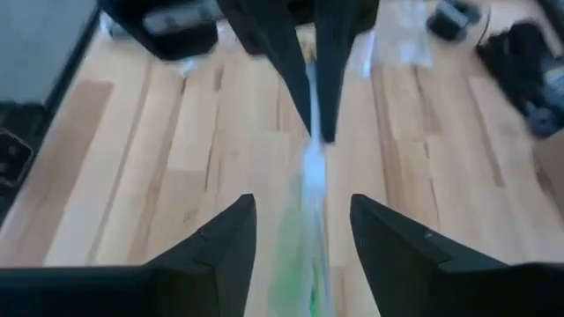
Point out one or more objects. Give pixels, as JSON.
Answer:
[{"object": "bag", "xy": [314, 173]}]

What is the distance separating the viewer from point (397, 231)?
7.5 centimetres

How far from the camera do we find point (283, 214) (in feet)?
0.991

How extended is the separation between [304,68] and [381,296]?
0.088m

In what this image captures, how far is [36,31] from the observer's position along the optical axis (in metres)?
0.383

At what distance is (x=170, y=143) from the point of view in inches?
12.94

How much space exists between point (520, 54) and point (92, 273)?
550mm

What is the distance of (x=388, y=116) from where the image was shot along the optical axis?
36.5 cm

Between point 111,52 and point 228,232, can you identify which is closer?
point 228,232

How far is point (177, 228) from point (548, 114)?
1.554 ft

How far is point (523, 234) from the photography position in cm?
30.8

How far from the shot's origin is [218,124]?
344 millimetres

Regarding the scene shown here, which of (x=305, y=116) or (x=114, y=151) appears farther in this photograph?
(x=114, y=151)

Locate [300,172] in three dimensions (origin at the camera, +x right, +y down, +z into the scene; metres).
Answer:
(0.023, 0.015, 0.324)

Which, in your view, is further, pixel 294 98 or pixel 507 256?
pixel 507 256

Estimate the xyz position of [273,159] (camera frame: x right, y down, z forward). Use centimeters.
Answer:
(-0.6, 0.1, 32.8)

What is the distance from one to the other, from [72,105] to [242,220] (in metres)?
0.363

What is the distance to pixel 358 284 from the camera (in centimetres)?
27.6
